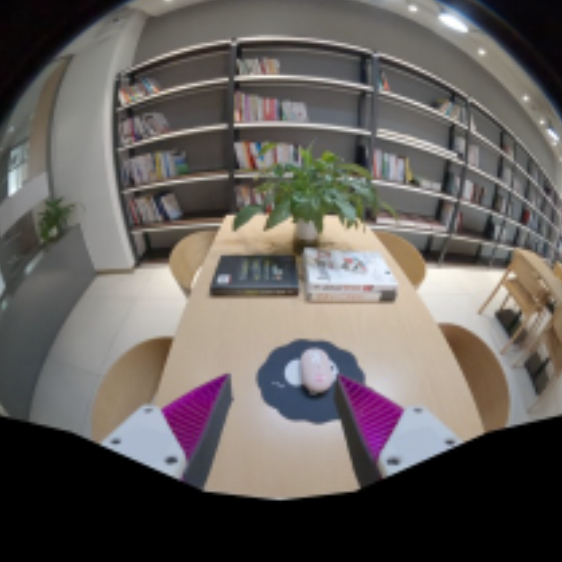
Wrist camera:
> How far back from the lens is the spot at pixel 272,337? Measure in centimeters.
53.5 centimeters
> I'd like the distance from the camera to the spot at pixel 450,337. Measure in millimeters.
596 millimeters
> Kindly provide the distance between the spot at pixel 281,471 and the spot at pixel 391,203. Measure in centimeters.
252.0 centimeters
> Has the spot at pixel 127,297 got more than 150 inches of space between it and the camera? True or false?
false
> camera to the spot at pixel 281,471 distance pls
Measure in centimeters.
28.9 centimeters
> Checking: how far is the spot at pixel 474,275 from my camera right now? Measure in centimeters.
221.2 centimeters
